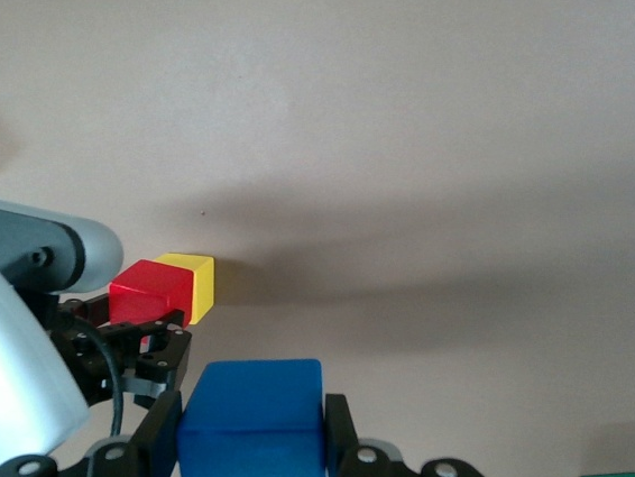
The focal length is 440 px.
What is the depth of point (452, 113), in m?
0.34
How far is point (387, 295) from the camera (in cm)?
39.2
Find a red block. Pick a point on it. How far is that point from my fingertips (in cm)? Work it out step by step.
Where the fingertips would meet: pixel (255, 418), depth: about 16.4 cm
Red block: pixel (148, 291), depth: about 32.0 cm
Forward = object depth - fingertip depth = 32.0 - 16.4 = 15.6 cm
Right of the fingertips: about -8.9 cm
Down from the fingertips: about -3.7 cm
Distance = sqrt(forward^2 + right^2 + down^2) = sqrt(15.6^2 + (-8.9)^2 + (-3.7)^2) = 18.3 cm
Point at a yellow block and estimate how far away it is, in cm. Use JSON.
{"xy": [198, 264], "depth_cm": 38.6}
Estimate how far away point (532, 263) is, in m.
0.36
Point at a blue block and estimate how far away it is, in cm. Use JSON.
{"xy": [250, 432], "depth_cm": 13.6}
